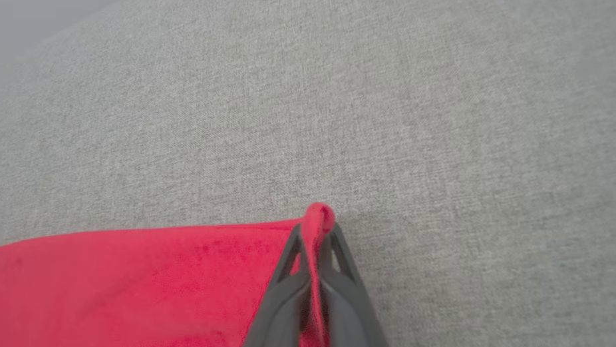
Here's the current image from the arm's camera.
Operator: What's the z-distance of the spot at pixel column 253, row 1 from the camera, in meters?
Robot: 0.198 m.
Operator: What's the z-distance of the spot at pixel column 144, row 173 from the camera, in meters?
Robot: 0.168 m.
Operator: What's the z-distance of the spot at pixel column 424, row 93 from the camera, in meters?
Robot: 0.133 m.
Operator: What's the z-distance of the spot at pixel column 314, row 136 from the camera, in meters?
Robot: 0.142 m.
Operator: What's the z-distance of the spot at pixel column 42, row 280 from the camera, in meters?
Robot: 0.157 m.
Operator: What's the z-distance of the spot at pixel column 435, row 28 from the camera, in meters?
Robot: 0.145 m.
